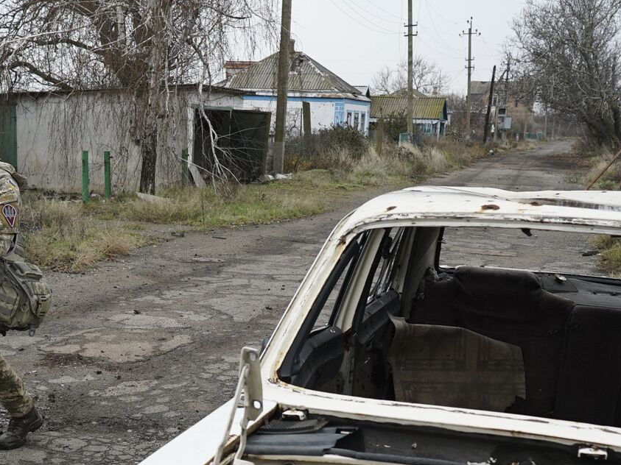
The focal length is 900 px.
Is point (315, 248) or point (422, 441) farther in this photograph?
point (315, 248)

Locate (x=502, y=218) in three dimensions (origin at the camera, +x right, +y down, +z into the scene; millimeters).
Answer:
(517, -33, 2582)

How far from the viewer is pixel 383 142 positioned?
34382 millimetres

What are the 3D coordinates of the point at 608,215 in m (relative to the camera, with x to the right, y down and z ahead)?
(0.79, -0.04, 2.56)

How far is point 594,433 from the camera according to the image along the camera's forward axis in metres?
2.19

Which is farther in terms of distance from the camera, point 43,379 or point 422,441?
point 43,379

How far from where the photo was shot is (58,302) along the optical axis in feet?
25.7

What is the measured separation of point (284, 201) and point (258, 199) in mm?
543

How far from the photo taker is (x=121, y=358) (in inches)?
236

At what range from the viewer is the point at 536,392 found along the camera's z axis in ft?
11.0

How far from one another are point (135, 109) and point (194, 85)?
44.4 inches

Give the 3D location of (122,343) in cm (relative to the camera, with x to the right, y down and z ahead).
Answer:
(-136, 81, 639)

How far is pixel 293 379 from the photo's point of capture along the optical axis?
2.56m

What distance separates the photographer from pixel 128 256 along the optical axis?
34.8ft

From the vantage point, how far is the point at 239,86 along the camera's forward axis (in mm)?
21764

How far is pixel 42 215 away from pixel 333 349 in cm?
973

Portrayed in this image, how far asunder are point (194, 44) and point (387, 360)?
12.5m

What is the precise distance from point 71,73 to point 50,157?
16.5 ft

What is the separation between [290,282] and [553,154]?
4500 centimetres

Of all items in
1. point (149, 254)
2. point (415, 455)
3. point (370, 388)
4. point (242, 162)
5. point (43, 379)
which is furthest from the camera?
point (242, 162)

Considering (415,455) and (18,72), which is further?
(18,72)

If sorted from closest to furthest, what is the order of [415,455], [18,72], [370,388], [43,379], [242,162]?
[415,455], [370,388], [43,379], [18,72], [242,162]

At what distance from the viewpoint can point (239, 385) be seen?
6.79 feet
